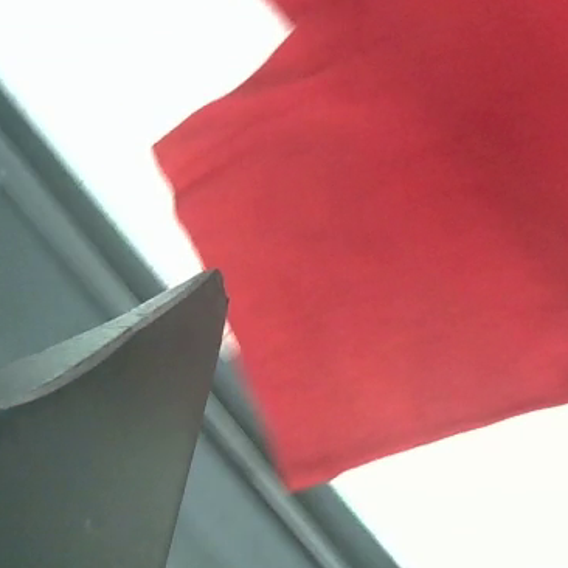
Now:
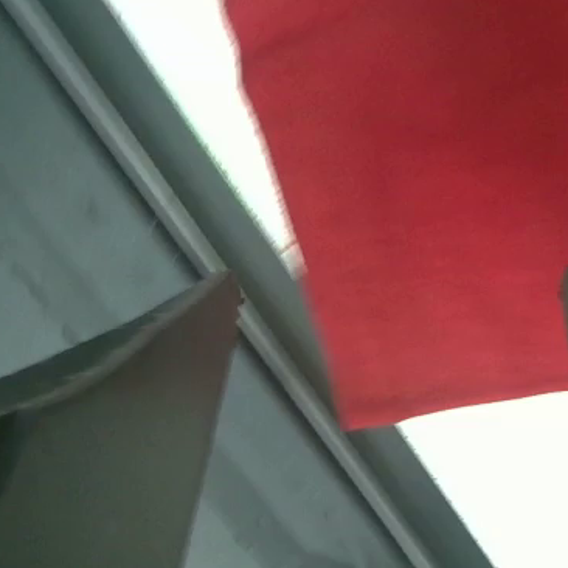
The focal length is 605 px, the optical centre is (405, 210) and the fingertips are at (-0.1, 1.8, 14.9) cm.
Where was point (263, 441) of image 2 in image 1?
[227, 519]
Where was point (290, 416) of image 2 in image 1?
[248, 492]
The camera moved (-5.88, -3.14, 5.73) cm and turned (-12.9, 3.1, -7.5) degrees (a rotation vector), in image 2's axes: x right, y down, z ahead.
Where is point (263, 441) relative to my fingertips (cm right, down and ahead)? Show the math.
Match in image 1: (227, 519)
Lens distortion: small
Corrected for the turn = (227, 519) rotated by (12.9, -3.1, 7.5) degrees = (178, 341)
Shift in y = 341 - 441 = -100 px
Pixels from centre = 341 - 210 = 131 px
Depth = (focal length · move down - pixels from centre · move ahead) / shift = (605 · (-3.14) - 131 · 5.73) / (-100) = (-1899.7 - 750.63) / (-100) = -2650.33 / (-100) = 26.5 cm
Right of the camera = (x - centre x) · depth / focal length = (263 - 405) · 26.5 / 605 = -6.2 cm
Down from the camera = (y - centre y) · depth / focal length = (441 - 210) · 26.5 / 605 = 10.1 cm
Offset = (right, down, depth) - fingertips = (-6.2, 10.1, 26.5) - (-0.1, 1.8, 14.9) = (-6.1, 8.3, 11.6) cm
Between the fingers? no
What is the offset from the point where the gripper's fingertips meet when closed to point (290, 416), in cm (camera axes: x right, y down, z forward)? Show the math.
Match in image 1: (248, 492)
Lens distortion: small
Corrected for the turn = (248, 492) rotated by (12.9, -3.1, 7.5) degrees = (200, 320)
Shift in y = 320 - 416 = -96 px
Pixels from centre = 320 - 210 = 110 px
Depth = (focal length · move down - pixels from centre · move ahead) / shift = (605 · (-3.14) - 110 · 5.73) / (-96) = (-1899.7 - 630.3) / (-96) = -2530 / (-96) = 26.4 cm
Right of the camera = (x - centre x) · depth / focal length = (290 - 405) · 26.4 / 605 = -5.0 cm
Down from the camera = (y - centre y) · depth / focal length = (416 - 210) · 26.4 / 605 = 9.0 cm
Offset = (right, down, depth) - fingertips = (-5.0, 9.0, 26.4) - (-0.1, 1.8, 14.9) = (-4.9, 7.2, 11.5) cm
Between the fingers? no
